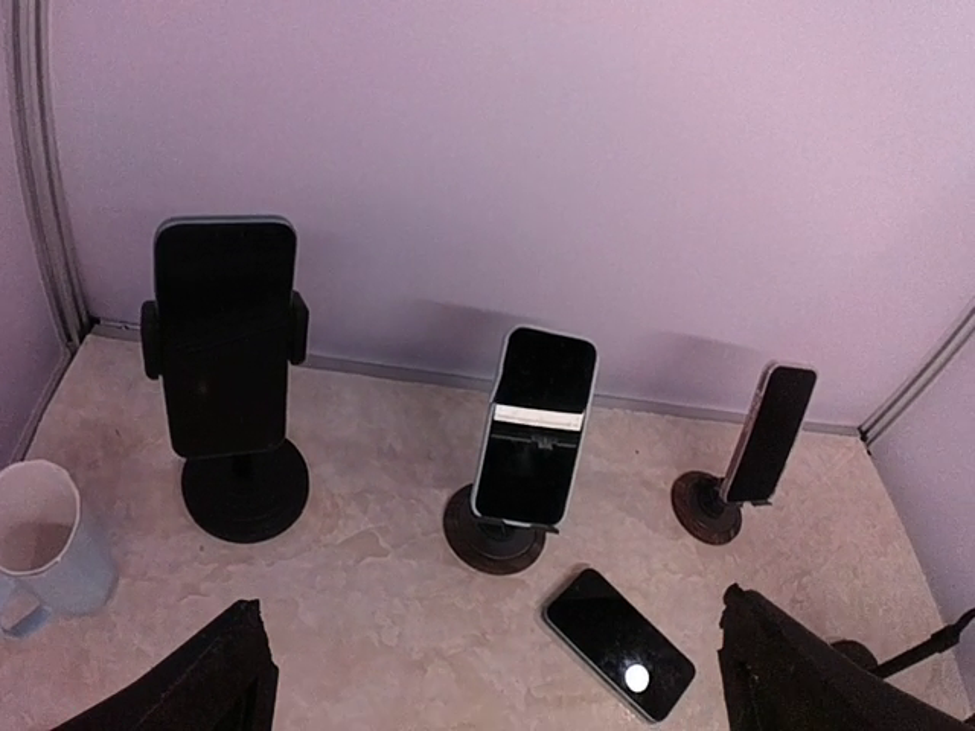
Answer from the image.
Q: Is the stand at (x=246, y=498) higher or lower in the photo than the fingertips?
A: The stand at (x=246, y=498) is higher in the photo.
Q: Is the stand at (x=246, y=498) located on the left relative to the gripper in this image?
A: Yes
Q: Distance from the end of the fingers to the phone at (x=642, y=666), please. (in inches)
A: I'd put it at 15.3 in.
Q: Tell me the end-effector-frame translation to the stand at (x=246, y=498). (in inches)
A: It's 7.8 in left, 7.3 in down and 9.9 in forward in the gripper's frame.
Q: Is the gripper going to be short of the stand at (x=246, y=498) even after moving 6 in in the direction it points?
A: Yes
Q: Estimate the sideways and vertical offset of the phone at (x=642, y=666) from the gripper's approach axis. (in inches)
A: Shift 5.1 in right and 12.5 in down.
